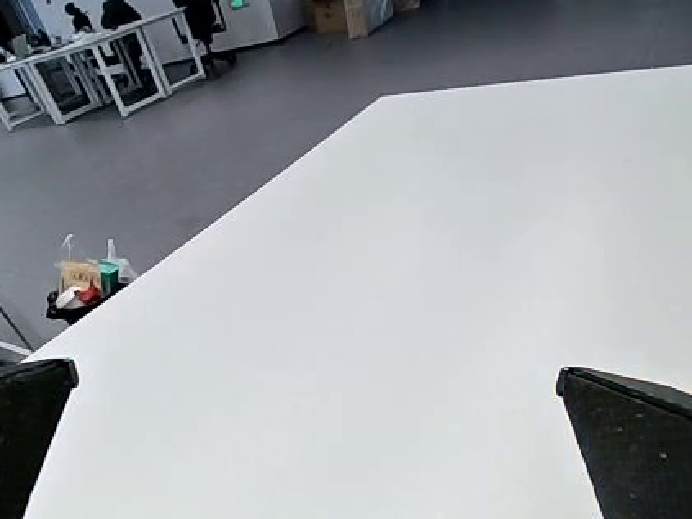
**Along the viewing direction, how far away is point (488, 410)? Roughly is fine.**
206 mm

**Estimate the true distance between point (339, 473) and point (470, 400). Roughly is fine.**
66 mm

**Is point (489, 459) less than 90 mm out from the lens? Write 1 for yes and 0 for no.**
0

**Work out how far point (260, 207) is from the camera's viewpoint. Roughly is fine.**
477 mm

**Pick the farther one: point (143, 282) or point (300, 451).**
point (143, 282)

**What's the distance to point (470, 400) from the camera position? Roughly is fine.**
213 mm

